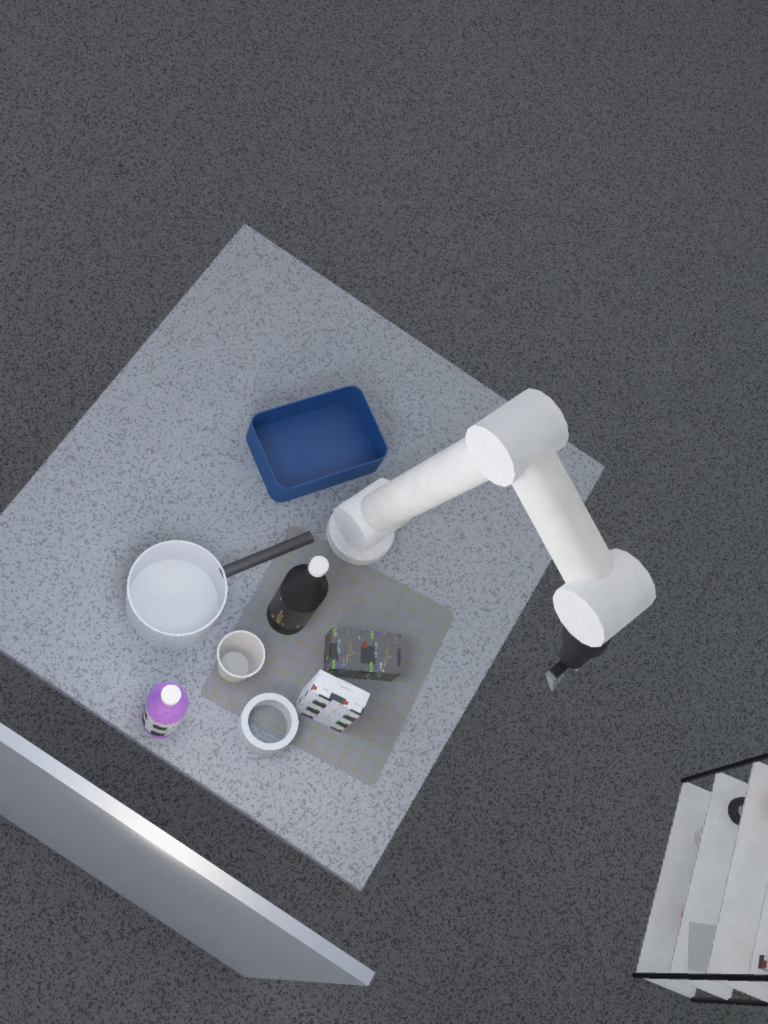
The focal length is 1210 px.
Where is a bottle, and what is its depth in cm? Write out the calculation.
Location: (298, 596)
Edges: (282, 582), (318, 606)
Apparent span = √((318 − 282)² + (606 − 582)²) = 43 px
Real span ≈ 7.3 cm
Distance = focal length × real span ÷ apparent span = 1210 × 7.3 ÷ 43 = 205.4 cm
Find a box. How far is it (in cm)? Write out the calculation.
Location: (362, 654)
Edges: (324, 651), (399, 657)
Apparent span = √((399 − 324)² + (657 − 651)²) = 75 px
Real span ≈ 13.5 cm
Distance = focal length × real span ÷ apparent span = 1210 × 13.5 ÷ 75 = 217.8 cm
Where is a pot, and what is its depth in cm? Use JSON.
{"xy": [186, 588], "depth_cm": 216.3}
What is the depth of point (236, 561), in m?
2.106
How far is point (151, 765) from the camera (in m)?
2.887
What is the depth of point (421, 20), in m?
3.882
